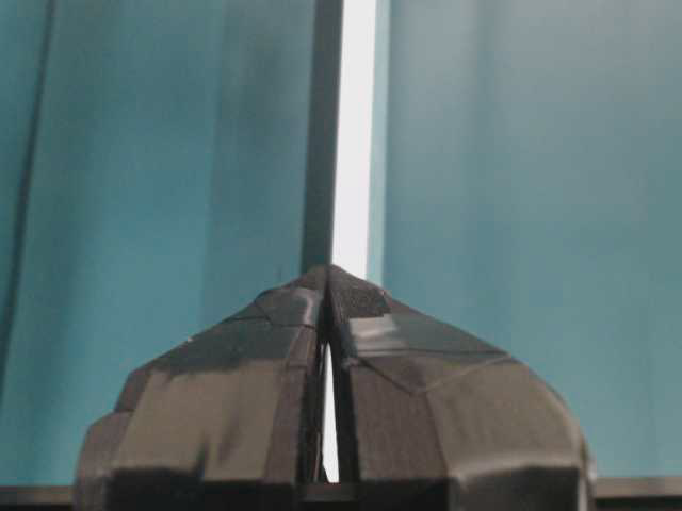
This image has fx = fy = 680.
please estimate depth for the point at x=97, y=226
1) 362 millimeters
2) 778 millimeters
1
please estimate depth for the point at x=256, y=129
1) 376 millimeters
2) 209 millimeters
1
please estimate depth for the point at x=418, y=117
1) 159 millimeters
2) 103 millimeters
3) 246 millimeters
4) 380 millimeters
4
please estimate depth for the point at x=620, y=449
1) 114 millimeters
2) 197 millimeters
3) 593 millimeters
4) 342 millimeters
4
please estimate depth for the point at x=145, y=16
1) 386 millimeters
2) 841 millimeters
1
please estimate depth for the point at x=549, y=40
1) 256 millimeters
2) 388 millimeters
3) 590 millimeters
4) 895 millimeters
2
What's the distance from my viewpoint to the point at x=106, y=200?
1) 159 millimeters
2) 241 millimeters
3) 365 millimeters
3
